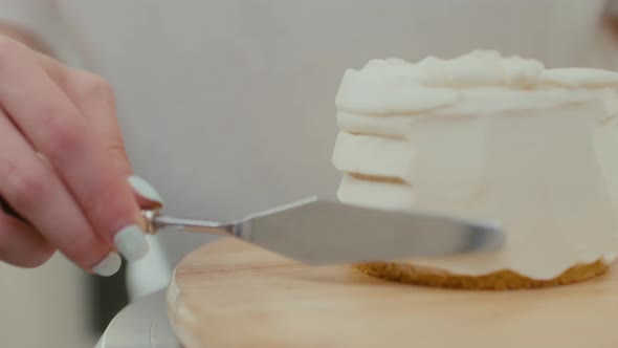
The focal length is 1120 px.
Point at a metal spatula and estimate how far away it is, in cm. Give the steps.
Position in the image: (347, 232)
Endpoints: (149, 222), (504, 238)
Span in the image = √((504 - 149)² + (238 - 222)²) = 355 px
Physical span ≈ 15.5 cm
Distance from the camera = focal length × physical span / span in the image = 1120 × 15.5 / 355 = 48.9 cm
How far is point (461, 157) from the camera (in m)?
0.503
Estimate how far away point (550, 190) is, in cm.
50.6
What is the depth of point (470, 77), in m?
0.509
